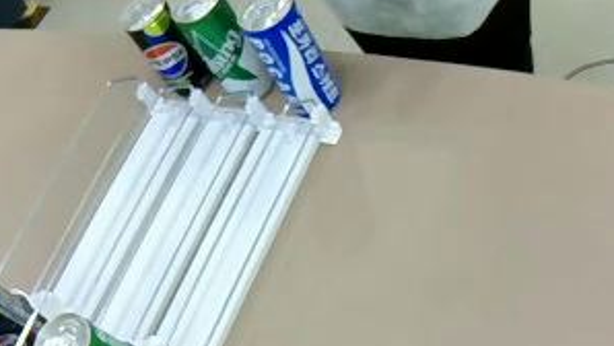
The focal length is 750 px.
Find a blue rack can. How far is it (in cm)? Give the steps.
Position in the image: (275, 27)
Edges: (265, 67), (314, 39)
Span in pixels = sqrt((314 - 265)^2 + (67 - 39)^2) = 56 px
Physical span ≈ 5.0 cm
Distance = focal length * physical span / span in pixels = 750 * 5.0 / 56 = 67.0 cm
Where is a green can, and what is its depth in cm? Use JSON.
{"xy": [207, 17], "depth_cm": 65.9}
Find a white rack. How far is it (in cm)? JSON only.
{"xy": [165, 244], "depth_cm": 71.3}
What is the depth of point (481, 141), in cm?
64.0
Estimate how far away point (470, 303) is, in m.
0.577
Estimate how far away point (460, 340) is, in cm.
56.6
